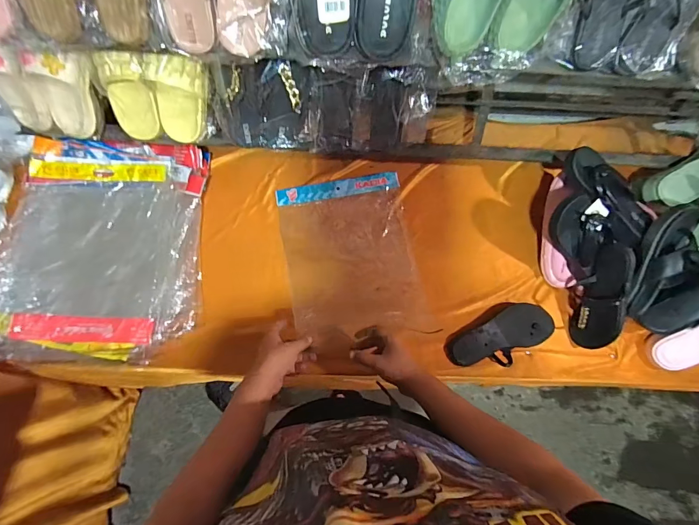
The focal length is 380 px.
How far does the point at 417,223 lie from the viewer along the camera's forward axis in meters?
0.891

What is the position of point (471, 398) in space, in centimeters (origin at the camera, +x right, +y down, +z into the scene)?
(45.5, 50.7, 141.0)

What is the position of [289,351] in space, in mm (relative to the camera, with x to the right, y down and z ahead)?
(-100, 149, 634)

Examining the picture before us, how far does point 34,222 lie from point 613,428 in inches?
74.55

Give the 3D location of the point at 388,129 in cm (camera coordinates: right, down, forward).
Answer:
(8.2, -27.9, 79.6)

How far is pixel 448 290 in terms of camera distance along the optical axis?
0.860 m

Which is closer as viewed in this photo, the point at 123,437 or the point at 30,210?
the point at 30,210

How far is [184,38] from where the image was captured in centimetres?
56.5

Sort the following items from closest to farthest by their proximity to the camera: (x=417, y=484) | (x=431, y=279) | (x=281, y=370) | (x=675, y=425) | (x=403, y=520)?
(x=403, y=520), (x=417, y=484), (x=281, y=370), (x=431, y=279), (x=675, y=425)

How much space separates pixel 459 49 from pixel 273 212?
51.2 cm

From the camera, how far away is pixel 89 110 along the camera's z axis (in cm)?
75.4

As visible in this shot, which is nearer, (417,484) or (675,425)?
(417,484)

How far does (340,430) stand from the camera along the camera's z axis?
0.381m

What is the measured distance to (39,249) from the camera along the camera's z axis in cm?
79.3

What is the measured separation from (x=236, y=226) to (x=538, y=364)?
2.444 ft

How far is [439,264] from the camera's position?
2.858 ft

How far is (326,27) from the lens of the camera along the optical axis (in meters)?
0.552

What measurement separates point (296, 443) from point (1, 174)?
0.965 m

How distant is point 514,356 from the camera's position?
0.823m

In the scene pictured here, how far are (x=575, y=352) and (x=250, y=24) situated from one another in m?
0.895

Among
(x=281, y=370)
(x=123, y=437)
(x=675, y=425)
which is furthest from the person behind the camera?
(x=675, y=425)

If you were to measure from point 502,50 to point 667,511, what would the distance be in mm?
1658
